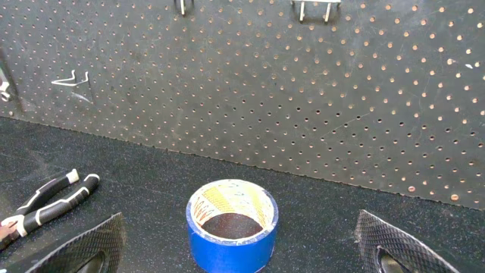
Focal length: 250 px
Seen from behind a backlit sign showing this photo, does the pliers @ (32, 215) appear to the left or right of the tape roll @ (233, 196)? right
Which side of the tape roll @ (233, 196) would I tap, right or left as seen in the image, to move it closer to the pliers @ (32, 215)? right
